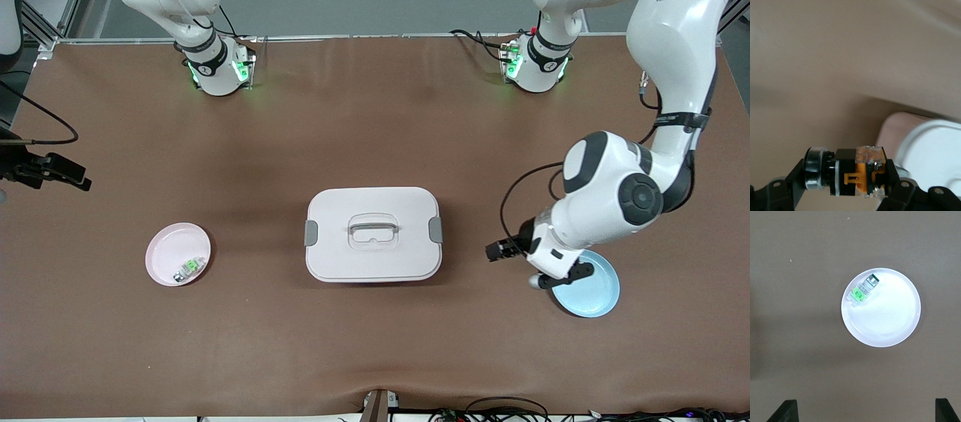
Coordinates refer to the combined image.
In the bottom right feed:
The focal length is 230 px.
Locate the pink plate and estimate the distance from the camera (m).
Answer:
[896, 327], 0.553 m

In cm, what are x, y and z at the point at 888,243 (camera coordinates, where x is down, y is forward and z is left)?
(-17.0, 53.6, -7.7)

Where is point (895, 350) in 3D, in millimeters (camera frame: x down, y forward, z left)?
(84, 565, -97)

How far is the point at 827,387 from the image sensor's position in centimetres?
60.1

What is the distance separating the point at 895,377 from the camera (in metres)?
0.57

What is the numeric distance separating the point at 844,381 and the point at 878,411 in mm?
118

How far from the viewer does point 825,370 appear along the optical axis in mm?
595

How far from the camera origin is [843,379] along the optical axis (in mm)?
592

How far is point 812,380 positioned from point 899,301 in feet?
0.97

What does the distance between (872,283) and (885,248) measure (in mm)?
92

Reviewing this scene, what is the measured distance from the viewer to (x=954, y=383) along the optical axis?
555mm

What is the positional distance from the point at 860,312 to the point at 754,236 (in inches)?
12.06

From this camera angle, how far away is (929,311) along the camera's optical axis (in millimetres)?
542

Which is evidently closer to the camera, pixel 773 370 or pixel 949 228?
pixel 949 228

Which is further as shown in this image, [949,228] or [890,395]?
[890,395]

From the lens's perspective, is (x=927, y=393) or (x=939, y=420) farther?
(x=927, y=393)

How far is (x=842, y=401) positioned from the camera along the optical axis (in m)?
0.60

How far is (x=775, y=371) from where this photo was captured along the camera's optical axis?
2.014 ft
